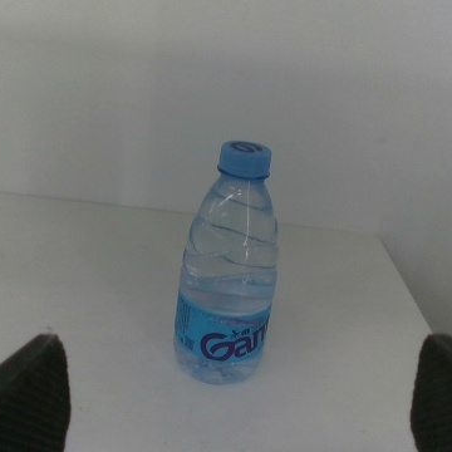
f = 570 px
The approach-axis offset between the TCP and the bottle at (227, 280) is 223 mm.
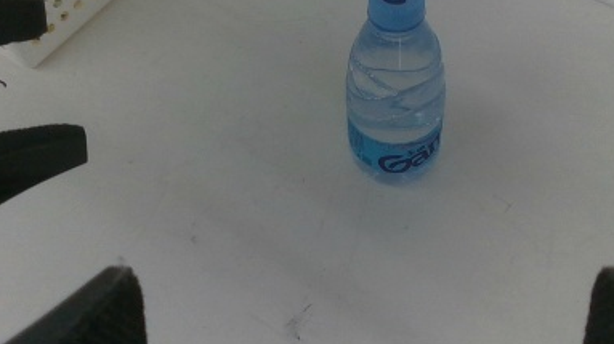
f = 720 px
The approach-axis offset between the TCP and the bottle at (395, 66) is 308 mm.
